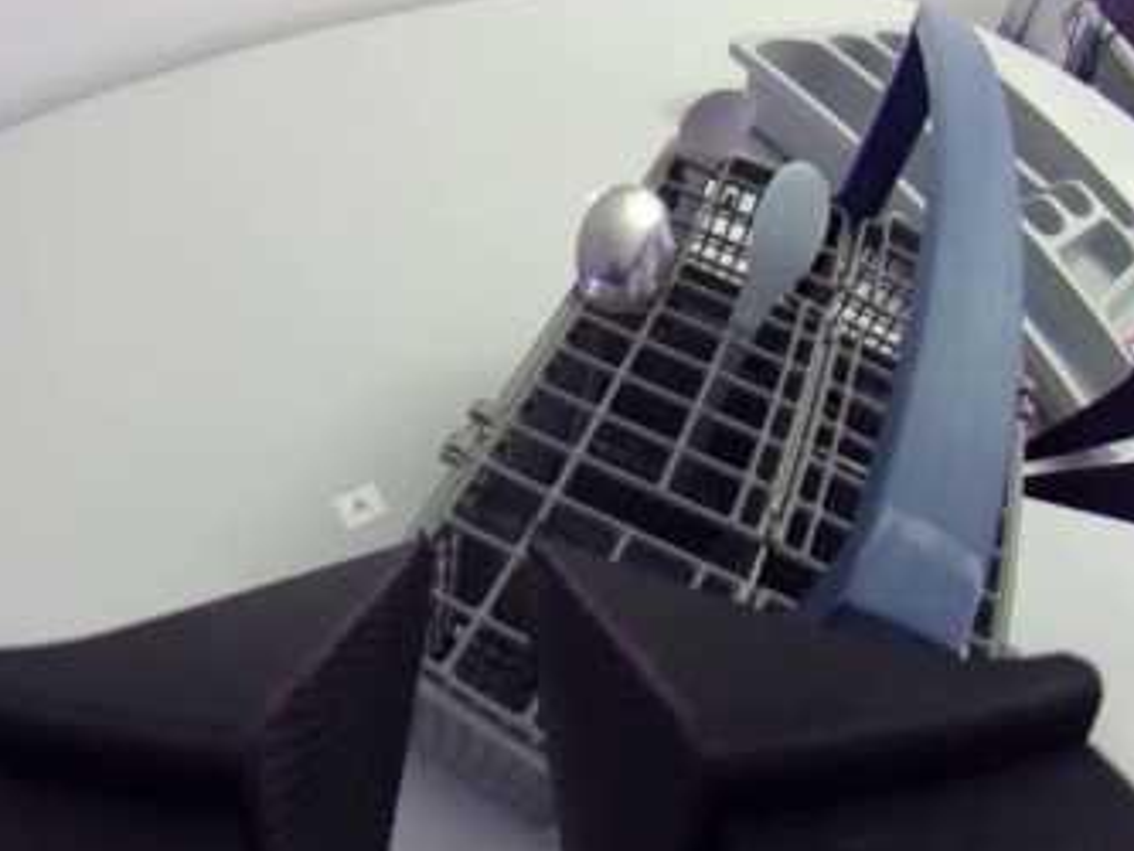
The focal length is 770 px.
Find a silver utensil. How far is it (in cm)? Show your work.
Pixel: (628, 239)
Opposite edges: (626, 185), (626, 311)
Apparent size = 311 - 185 = 126 px
True size ≈ 3.6 cm
Distance from the camera = focal length · true size / apparent size = 770 · 3.6 / 126 = 22.0 cm
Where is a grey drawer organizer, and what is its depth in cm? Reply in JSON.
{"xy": [819, 73], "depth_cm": 49.7}
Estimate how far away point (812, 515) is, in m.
0.172
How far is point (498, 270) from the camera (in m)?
0.391
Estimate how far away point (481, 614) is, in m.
0.154
